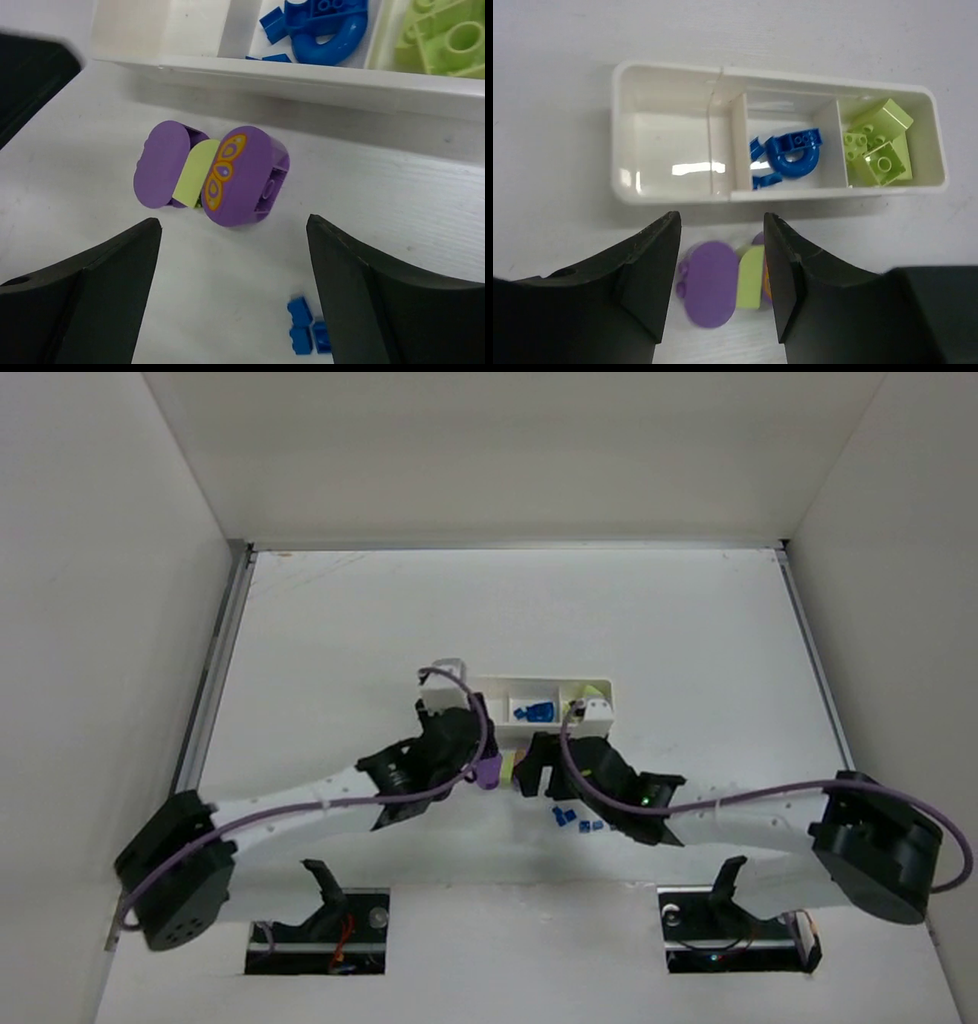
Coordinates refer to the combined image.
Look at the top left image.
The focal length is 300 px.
The true length of the yellow-green slab at pixel <190, 174>, not its pixel size, is forty-four millimetres.
By my estimate, the yellow-green slab at pixel <190, 174> is one hundred ninety-five millimetres from the camera.
